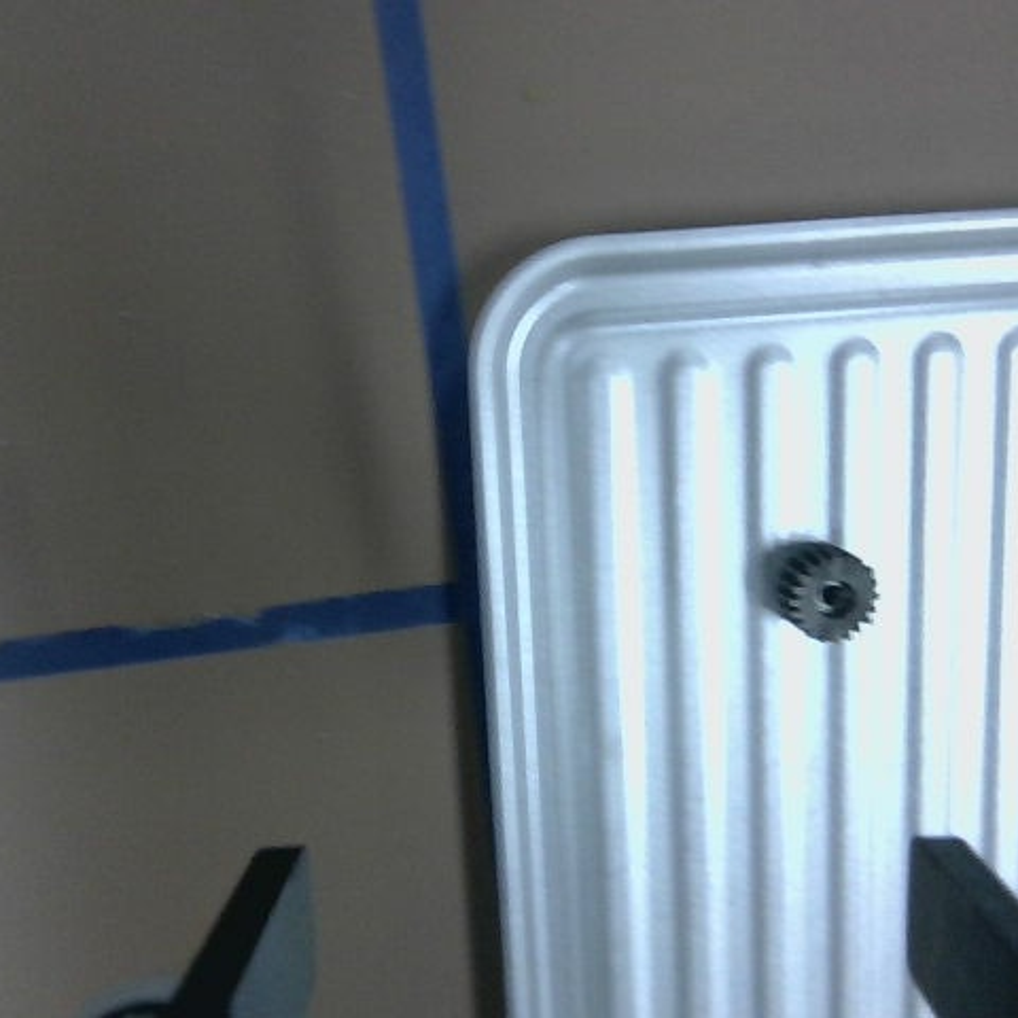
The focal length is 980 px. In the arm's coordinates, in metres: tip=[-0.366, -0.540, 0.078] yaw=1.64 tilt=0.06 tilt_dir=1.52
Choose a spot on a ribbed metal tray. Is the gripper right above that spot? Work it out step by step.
Ribbed metal tray: pixel (953, 397)
Where the gripper would land: (564, 719)
Error right in the picture ~ 0.093 m
Error up in the picture ~ 0.077 m
Picture right, in the arm's axes = (cos(yaw), sin(yaw)) = (cos(1.64), sin(1.64)) = (-0.069, 0.998)
Picture up, in the arm's axes = (-sin(yaw), cos(yaw)) = (-0.998, -0.069)
Move = error right * picture right + error up * picture up = 0.093 * (-0.069, 0.998) + 0.077 * (-0.998, -0.069) = (-0.083, 0.088) m
New position = tip + move = (-0.366, -0.540) + (-0.083, 0.088) = (-0.449, -0.452) m
Distance to move = sqrt((-0.083)**2 + 0.088**2) = 0.121 m
Lined up (within 0.02 m)? 0.121 >= 0.02, so no
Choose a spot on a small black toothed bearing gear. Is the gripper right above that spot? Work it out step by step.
Small black toothed bearing gear: pixel (826, 584)
Where the gripper would land: (564, 719)
Error right in the picture ~ 0.059 m
Error up in the picture ~ 0.035 m
Picture right, in the arm's axes = (cos(yaw), sin(yaw)) = (cos(1.64), sin(1.64)) = (-0.069, 0.998)
Picture up, in the arm's axes = (-sin(yaw), cos(yaw)) = (-0.998, -0.069)
Move = error right * picture right + error up * picture up = 0.059 * (-0.069, 0.998) + 0.035 * (-0.998, -0.069) = (-0.039, 0.056) m
New position = tip + move = (-0.366, -0.540) + (-0.039, 0.056) = (-0.405, -0.484) m
Distance to move = sqrt((-0.039)**2 + 0.056**2) = 0.068 m
Lined up (within 0.02 m)? 0.068 >= 0.02, so no
